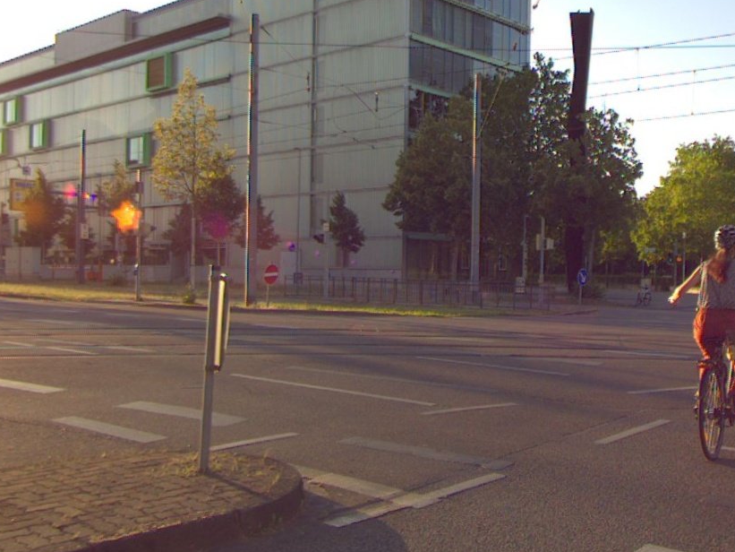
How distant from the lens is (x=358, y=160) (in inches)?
2718

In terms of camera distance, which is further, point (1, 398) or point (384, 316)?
point (384, 316)

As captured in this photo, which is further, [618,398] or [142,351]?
[142,351]

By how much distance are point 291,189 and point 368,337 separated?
62423 mm

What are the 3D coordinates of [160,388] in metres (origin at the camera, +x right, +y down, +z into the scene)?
(-2.00, 1.05, 8.76)

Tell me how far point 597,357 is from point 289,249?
210 feet

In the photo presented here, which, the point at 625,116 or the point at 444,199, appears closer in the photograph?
the point at 625,116

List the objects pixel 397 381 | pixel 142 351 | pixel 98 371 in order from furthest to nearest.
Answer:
pixel 142 351
pixel 98 371
pixel 397 381

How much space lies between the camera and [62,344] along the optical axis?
12451 millimetres

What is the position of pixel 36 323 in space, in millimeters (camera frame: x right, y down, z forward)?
(-5863, 814, 16114)

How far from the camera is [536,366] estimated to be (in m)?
10.4

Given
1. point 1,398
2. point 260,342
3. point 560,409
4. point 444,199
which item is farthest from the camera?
point 444,199

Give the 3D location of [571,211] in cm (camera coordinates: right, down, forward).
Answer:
(1354, -410, 5751)

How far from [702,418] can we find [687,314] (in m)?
0.97

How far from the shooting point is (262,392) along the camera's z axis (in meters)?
8.45

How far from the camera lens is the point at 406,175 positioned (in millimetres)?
52560

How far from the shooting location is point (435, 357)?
439 inches

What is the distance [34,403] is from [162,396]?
3.62 feet

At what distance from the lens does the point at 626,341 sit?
12704mm

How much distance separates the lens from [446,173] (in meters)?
52.0

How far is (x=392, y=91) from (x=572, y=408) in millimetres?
60194

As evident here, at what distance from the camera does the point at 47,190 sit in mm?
59271

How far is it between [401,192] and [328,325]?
130 feet
